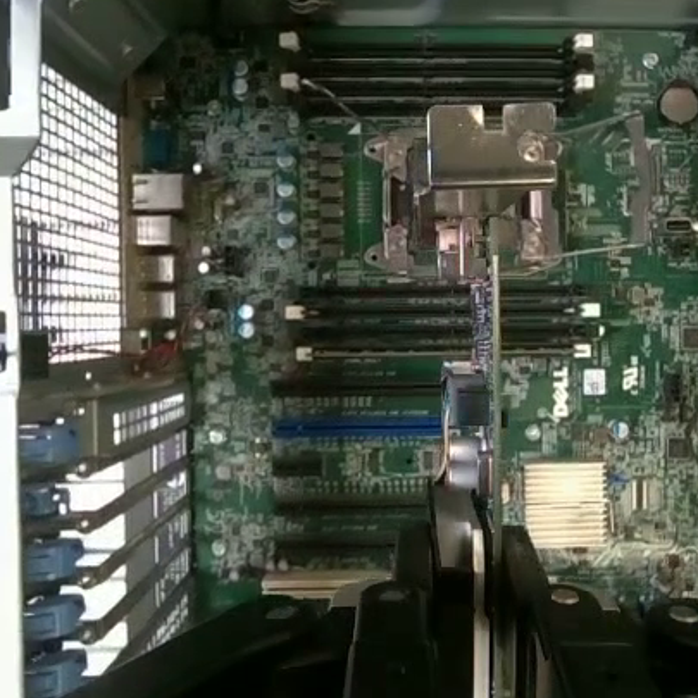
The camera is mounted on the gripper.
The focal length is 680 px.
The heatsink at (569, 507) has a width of 4.2 cm.
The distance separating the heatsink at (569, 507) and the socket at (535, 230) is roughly 14.4 cm.
